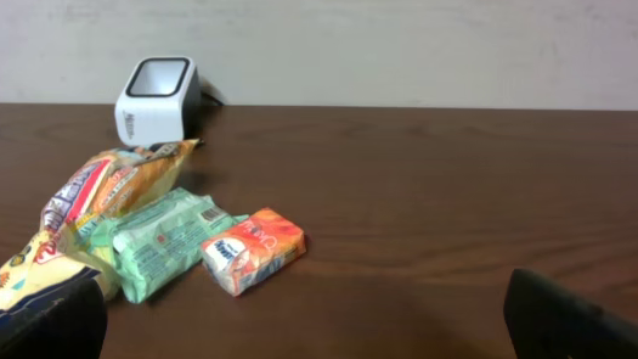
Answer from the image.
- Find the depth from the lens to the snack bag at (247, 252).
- Its depth is about 29.7 cm.
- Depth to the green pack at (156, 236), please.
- 30.7 cm or so.
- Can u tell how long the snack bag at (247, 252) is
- 7.5 cm, roughly.
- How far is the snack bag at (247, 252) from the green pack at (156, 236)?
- They're about 7.4 cm apart.
